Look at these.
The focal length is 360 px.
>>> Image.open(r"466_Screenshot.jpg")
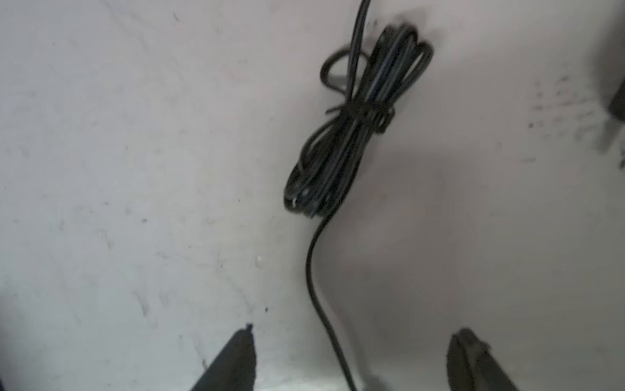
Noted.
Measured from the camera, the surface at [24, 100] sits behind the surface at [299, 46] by 3cm.
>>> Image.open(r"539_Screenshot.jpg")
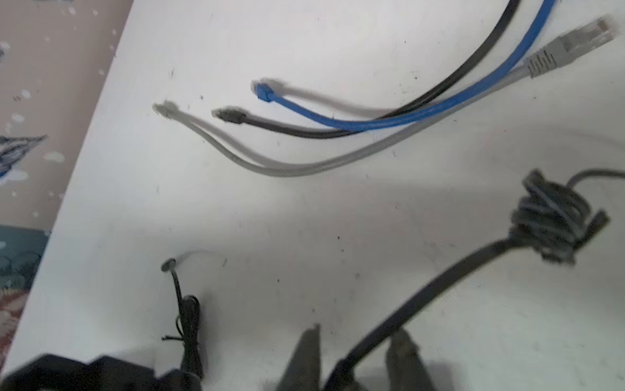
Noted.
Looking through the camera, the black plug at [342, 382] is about 10cm away.
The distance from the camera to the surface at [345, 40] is 30cm.
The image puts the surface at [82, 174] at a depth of 60cm.
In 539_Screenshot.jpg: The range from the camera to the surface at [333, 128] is 28cm.
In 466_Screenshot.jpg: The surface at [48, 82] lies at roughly 15cm from the camera.
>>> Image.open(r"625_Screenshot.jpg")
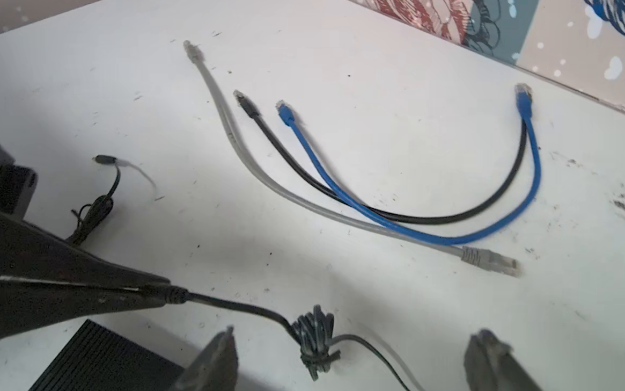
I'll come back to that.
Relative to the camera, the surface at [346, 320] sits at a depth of 28cm.
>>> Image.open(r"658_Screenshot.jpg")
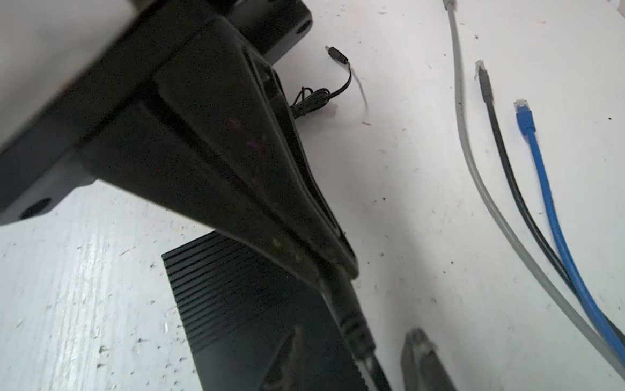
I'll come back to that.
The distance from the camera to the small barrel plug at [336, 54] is 33cm.
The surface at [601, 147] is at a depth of 31cm.
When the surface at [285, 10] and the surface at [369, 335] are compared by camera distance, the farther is the surface at [285, 10].
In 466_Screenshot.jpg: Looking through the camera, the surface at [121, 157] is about 14cm away.
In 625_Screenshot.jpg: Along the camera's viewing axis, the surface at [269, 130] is 40cm out.
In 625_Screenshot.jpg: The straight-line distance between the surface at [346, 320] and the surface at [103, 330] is 16cm.
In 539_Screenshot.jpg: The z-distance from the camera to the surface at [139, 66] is 57cm.
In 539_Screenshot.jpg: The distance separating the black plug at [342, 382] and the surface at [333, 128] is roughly 20cm.
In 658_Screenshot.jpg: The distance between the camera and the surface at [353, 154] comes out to 28cm.
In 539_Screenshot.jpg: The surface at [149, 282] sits 41cm from the camera.
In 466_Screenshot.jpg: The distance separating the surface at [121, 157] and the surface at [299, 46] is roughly 7cm.
